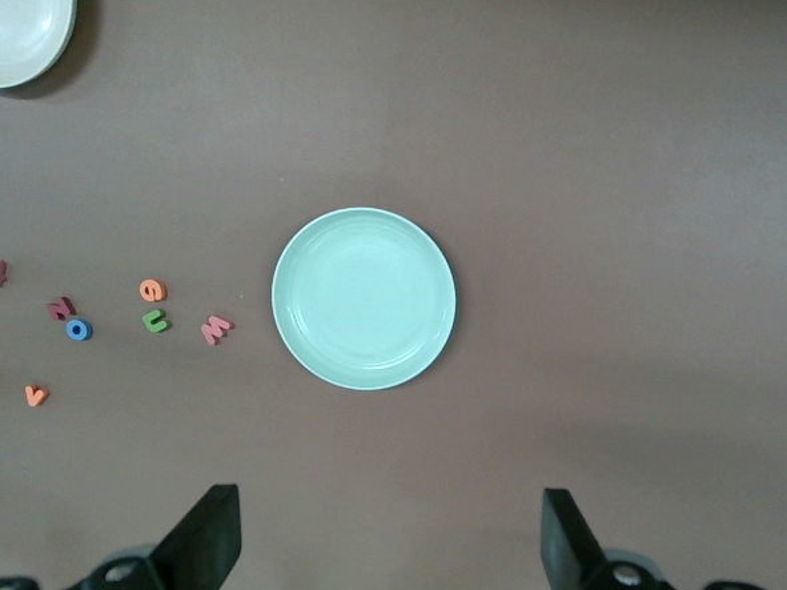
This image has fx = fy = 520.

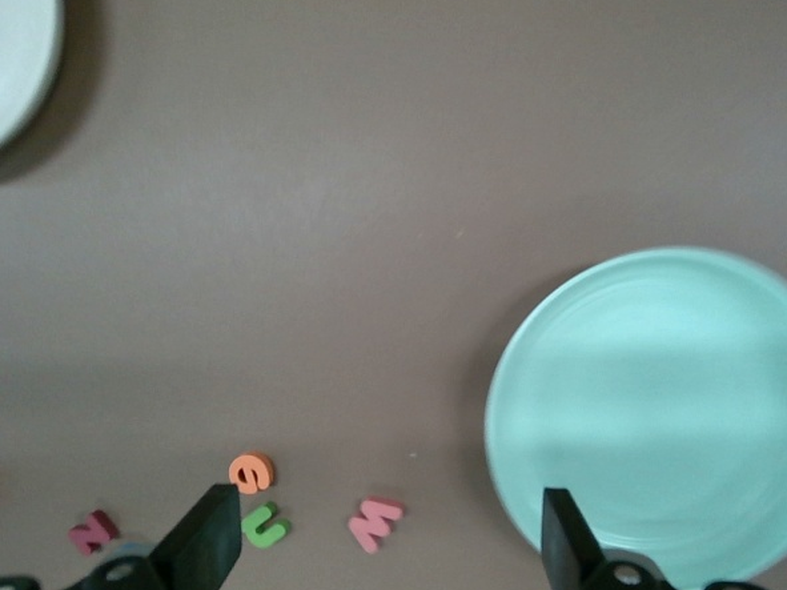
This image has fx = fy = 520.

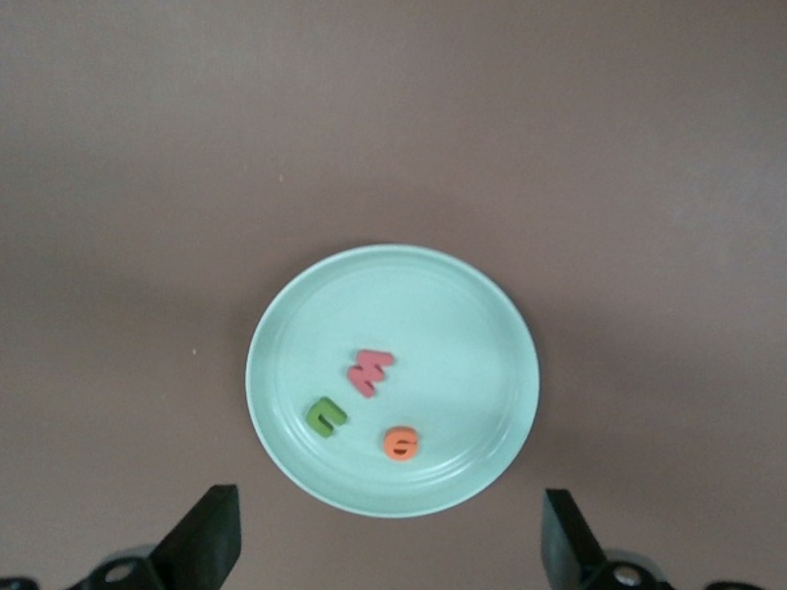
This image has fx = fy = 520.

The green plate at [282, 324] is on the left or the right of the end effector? left
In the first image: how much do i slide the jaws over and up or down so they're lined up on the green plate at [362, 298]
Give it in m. 0.059 to the left, then 0.027 up
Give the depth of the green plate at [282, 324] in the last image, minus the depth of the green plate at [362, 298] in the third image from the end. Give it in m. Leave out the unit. -0.223
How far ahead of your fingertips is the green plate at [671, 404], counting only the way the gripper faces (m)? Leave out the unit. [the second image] 0.136
